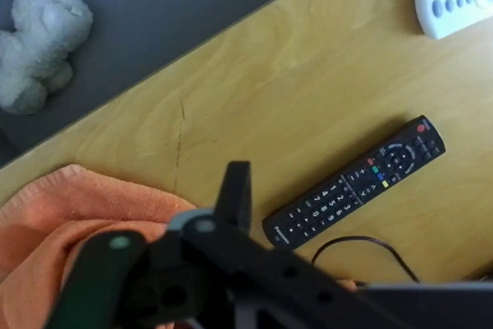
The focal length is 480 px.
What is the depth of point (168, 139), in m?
0.489
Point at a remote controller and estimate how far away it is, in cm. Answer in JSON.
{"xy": [355, 183], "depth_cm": 50.2}
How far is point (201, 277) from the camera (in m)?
0.114
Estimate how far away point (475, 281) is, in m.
0.591
